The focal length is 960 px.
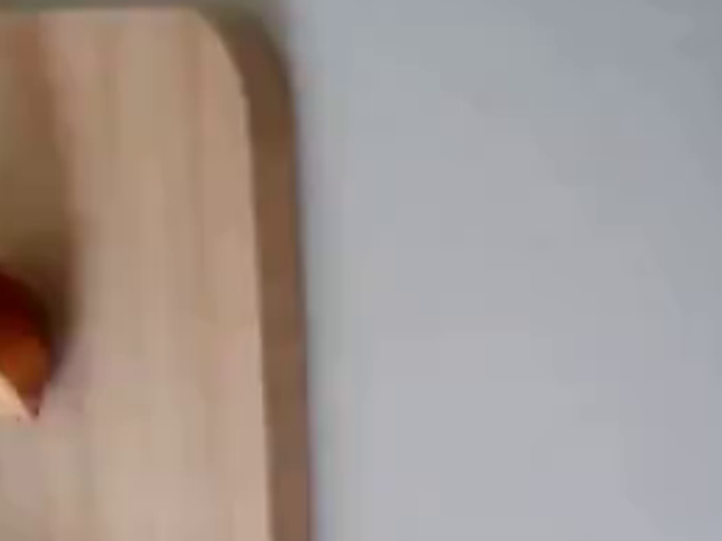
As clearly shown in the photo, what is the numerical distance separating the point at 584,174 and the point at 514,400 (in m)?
0.033

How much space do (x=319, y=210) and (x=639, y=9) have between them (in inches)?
2.35

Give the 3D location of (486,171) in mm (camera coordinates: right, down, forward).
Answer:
(17, -13, 139)

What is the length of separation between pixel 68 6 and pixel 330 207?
0.072m

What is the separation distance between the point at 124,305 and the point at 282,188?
49 mm

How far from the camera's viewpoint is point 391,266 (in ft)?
0.503

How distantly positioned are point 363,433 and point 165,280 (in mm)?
49

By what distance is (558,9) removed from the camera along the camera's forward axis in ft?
0.425

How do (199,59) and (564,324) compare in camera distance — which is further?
(199,59)

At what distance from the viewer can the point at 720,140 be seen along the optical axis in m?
0.117

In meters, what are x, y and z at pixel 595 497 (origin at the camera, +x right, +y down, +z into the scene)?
(0.033, 0.032, 0.133)

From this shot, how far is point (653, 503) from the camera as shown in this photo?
127 mm

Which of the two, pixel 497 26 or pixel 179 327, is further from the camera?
pixel 179 327

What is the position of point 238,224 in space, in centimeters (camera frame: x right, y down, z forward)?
(-2.0, -0.7, 16.7)

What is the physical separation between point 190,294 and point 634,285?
0.085m

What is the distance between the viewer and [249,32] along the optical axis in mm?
165

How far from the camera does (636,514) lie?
129mm

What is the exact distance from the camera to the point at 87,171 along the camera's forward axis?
0.639 ft

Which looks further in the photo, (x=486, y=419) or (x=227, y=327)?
(x=227, y=327)

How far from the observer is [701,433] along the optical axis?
0.399 feet

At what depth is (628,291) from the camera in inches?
4.99
